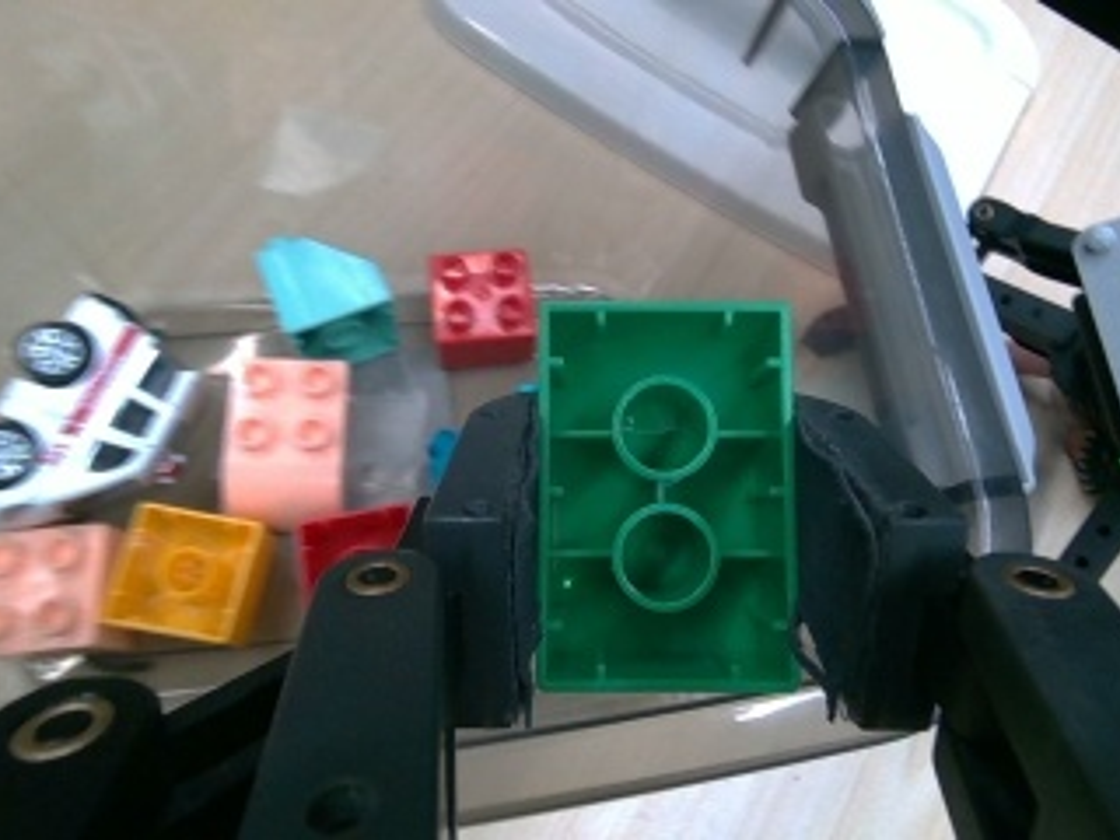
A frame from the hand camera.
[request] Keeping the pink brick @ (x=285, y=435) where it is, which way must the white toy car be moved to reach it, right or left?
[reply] Right
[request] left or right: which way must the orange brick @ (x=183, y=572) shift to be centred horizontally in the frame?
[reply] Right
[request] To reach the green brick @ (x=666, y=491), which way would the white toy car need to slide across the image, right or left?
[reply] Right
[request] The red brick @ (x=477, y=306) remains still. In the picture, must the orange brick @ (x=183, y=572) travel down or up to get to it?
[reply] Up
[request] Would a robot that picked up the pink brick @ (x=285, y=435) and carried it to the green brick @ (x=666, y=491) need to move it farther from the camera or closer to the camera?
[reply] Closer
